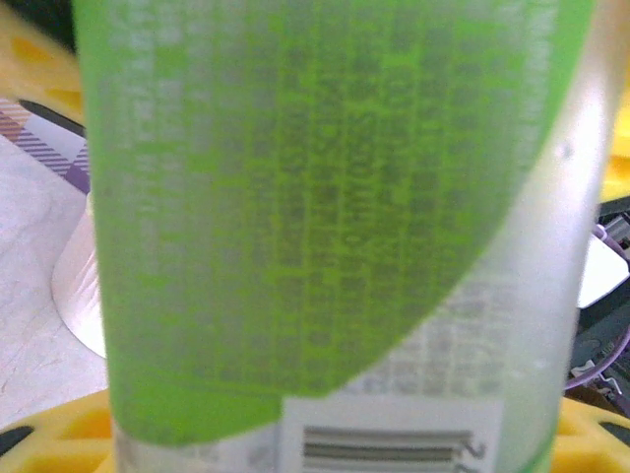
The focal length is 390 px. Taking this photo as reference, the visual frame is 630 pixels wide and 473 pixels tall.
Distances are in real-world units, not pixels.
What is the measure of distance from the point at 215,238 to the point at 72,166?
0.729 metres

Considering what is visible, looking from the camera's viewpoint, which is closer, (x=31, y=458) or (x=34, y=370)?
(x=31, y=458)

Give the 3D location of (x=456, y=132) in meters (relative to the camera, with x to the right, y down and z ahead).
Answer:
(0.017, -0.012, 0.045)

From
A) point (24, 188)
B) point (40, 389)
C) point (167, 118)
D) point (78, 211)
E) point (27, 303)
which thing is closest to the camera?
point (167, 118)

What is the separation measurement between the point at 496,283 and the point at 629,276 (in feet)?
1.200

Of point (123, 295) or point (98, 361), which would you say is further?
point (98, 361)

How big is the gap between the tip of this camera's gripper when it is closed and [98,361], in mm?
424

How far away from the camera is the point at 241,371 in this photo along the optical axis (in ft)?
0.164

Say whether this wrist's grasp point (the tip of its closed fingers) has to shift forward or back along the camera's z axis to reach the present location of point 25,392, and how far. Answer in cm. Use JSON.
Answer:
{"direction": "forward", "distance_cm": 26.6}

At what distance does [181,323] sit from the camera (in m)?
0.050

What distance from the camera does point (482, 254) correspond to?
47mm

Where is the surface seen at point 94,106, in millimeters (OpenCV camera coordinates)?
(-26, -16, 47)

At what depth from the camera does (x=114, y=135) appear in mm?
46

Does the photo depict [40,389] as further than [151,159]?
Yes

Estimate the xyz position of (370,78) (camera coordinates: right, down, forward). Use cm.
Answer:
(0.7, -1.8, 4.4)

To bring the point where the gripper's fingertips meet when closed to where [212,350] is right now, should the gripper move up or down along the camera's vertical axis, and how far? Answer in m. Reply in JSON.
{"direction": "up", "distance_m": 0.021}

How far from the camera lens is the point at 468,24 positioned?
43 millimetres

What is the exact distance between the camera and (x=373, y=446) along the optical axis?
0.051m

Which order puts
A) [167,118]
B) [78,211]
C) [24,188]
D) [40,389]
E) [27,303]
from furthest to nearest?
[78,211]
[24,188]
[27,303]
[40,389]
[167,118]

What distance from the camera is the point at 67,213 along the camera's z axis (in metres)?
0.546

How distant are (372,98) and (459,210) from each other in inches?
0.66

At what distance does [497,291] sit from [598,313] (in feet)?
1.208

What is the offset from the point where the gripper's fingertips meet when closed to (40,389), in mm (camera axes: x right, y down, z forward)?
(-260, 112, 277)

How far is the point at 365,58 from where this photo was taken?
0.143 feet

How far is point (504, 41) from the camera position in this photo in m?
0.043

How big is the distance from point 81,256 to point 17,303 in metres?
0.093

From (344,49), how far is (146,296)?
0.038 metres
